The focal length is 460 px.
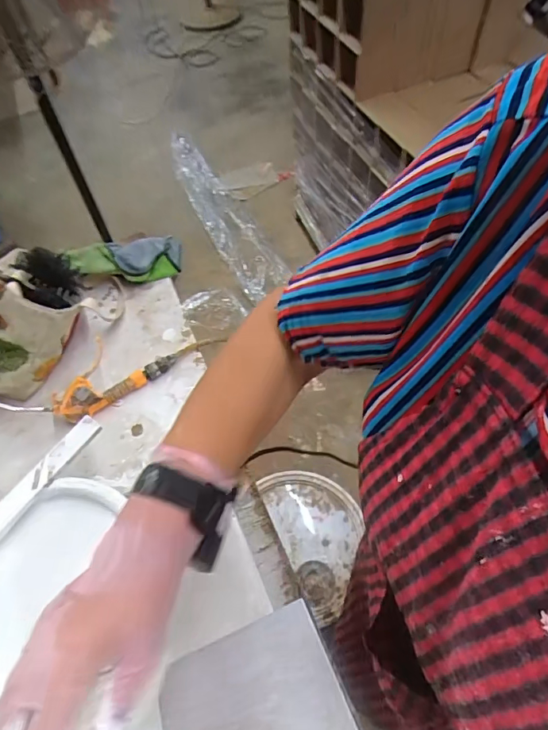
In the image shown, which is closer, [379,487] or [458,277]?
[458,277]

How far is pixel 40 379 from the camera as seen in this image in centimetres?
69.6

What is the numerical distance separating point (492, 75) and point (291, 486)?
1151 millimetres

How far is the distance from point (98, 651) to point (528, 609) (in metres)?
0.220

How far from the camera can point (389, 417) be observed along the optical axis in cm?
29.3

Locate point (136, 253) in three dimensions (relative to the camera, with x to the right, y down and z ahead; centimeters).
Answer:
(-25.8, -20.9, 85.1)

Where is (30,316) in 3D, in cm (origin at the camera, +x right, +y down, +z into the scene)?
(-34.0, -6.8, 63.6)

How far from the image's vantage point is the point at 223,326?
159.9 centimetres

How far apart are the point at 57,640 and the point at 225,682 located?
109mm

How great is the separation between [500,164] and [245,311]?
146.9 centimetres

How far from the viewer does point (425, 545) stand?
9.92 inches

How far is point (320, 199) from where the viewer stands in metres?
1.563

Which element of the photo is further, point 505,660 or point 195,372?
point 195,372

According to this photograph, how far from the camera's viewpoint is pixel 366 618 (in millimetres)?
539

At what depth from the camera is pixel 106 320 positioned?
2.477 ft

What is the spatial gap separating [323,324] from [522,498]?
164mm

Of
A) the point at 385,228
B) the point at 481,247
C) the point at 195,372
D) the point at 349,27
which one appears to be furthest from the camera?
the point at 349,27

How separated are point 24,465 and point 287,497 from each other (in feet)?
1.747

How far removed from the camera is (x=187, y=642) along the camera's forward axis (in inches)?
19.14

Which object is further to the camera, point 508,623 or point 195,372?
point 195,372

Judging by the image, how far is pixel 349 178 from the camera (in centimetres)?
130.6

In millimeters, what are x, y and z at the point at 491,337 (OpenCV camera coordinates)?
(104, -13, 219)

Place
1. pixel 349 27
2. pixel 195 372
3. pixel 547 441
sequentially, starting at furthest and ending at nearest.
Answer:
pixel 349 27 > pixel 195 372 > pixel 547 441
